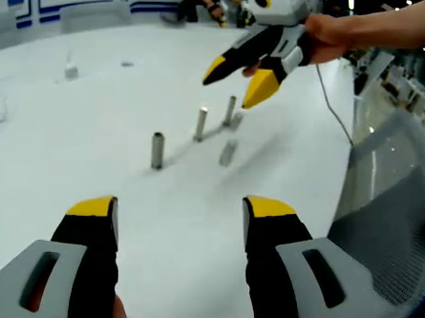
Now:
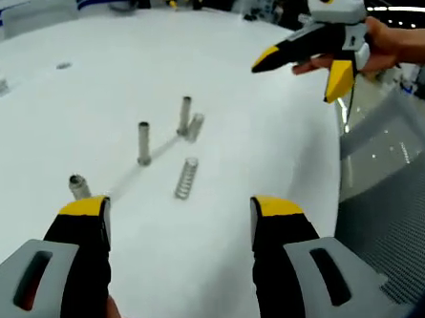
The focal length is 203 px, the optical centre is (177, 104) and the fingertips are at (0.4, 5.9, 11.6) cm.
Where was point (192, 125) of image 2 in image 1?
[234, 119]
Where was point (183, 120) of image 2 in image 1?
[228, 115]
